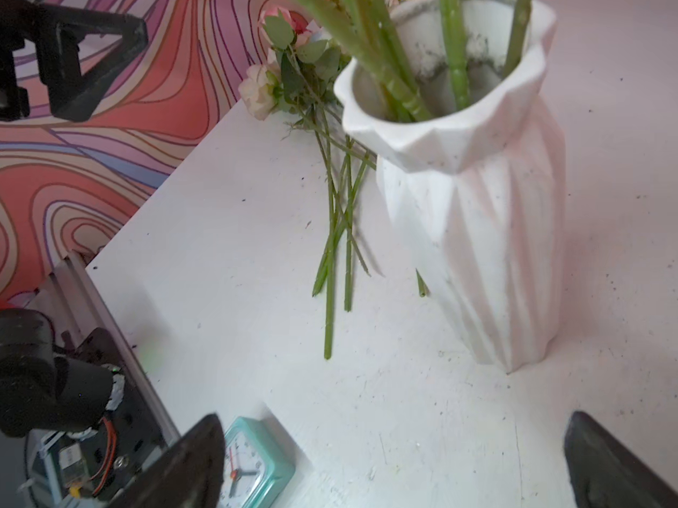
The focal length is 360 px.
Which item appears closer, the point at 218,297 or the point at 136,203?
the point at 218,297

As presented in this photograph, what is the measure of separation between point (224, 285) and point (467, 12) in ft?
1.32

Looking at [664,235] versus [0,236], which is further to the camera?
[0,236]

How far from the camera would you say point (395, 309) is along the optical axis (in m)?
0.34

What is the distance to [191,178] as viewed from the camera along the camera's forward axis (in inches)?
23.99

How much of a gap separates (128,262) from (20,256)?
18.7cm

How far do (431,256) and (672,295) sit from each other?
0.752 ft

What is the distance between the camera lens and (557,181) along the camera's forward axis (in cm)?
12.2

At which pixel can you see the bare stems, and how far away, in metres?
[330,296], 0.378 metres

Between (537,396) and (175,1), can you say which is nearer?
(537,396)

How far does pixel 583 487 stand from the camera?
82 millimetres

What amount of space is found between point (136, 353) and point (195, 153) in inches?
12.49

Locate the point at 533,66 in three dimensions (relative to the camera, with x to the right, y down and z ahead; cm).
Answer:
(5.1, -4.6, 8.6)

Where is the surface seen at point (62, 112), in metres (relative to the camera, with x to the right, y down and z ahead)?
(-0.170, -0.084, 0.246)

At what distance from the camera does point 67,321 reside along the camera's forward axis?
0.57 m

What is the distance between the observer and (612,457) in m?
0.07

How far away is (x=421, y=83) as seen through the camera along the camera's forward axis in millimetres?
140

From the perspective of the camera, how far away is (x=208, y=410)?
39.0cm
